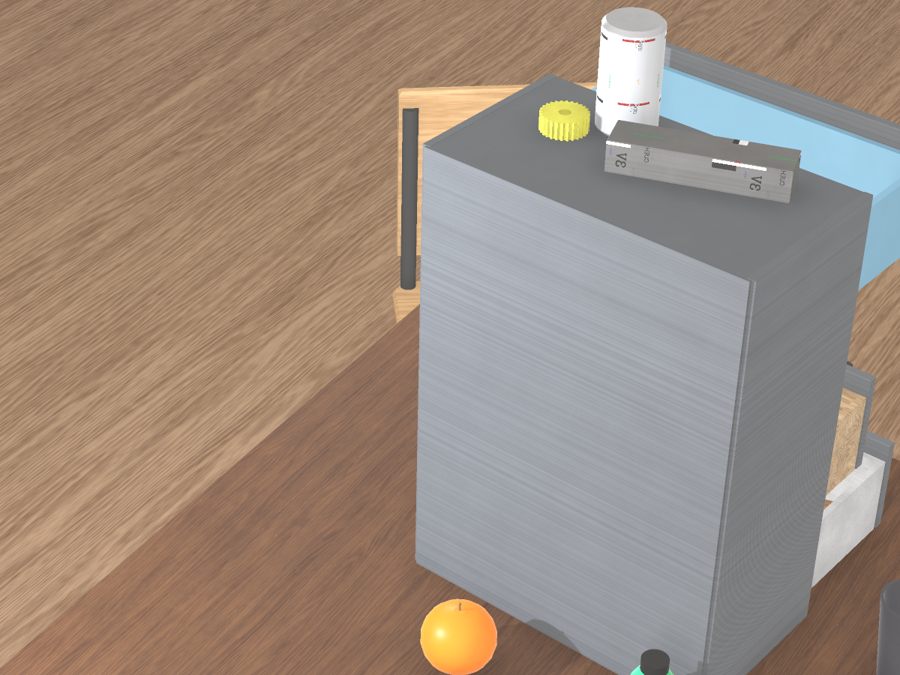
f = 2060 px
<question>Is it the case that the spot at pixel x=165, y=52 lies farther from the camera than the spot at pixel x=670, y=485? Answer in JSON.</question>
<answer>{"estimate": true}</answer>
<question>Depth reading at the gear at x=564, y=121? Measure in feet. Answer in JSON.</question>
<answer>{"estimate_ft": 6.9}</answer>
<question>What's the z-distance of the box at x=703, y=161 from the camera? Measure in feet. Answer in JSON.</question>
<answer>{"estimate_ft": 6.6}</answer>
<question>Which is nearer to us in this shot, the can at x=630, y=67 or the spot at pixel x=49, y=105? Answer in JSON.</question>
<answer>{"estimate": "can at x=630, y=67"}</answer>
<question>Tell me the distance from the viewpoint to the spot at pixel x=592, y=597. Measure in feet. Answer in JSON.</question>
<answer>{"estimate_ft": 7.3}</answer>
